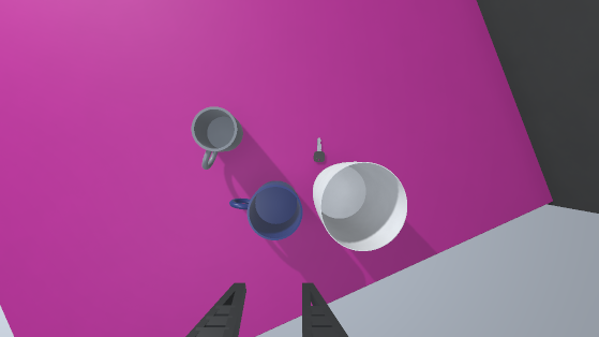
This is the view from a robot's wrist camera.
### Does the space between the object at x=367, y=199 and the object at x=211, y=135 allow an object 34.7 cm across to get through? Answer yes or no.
no

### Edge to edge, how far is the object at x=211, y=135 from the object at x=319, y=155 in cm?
15.1

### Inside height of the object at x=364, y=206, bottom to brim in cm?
15.7

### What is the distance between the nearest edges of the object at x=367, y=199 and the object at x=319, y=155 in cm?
1.5

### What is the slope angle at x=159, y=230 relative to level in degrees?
0

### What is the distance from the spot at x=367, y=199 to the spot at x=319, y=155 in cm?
13.3

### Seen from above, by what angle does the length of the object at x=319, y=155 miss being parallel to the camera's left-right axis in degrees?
89

